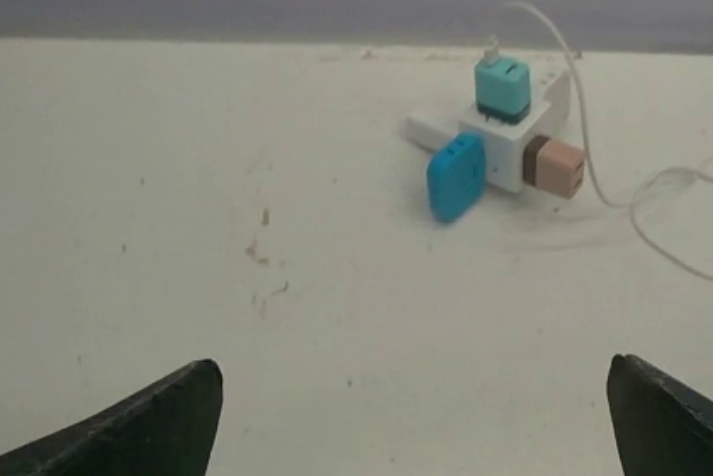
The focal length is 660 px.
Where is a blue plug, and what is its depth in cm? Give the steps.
Position in the image: (455, 177)
Edge pixels: (456, 136), (456, 220)
Size in the image = 220 - 136 = 84 px
True size: about 7.4 cm
Depth = focal length * true size / size in the image = 660 * 7.4 / 84 = 58.1 cm
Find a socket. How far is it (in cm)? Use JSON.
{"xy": [506, 152], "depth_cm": 54.2}
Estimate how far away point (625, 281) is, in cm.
58.1
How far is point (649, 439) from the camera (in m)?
0.119
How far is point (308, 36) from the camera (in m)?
0.652
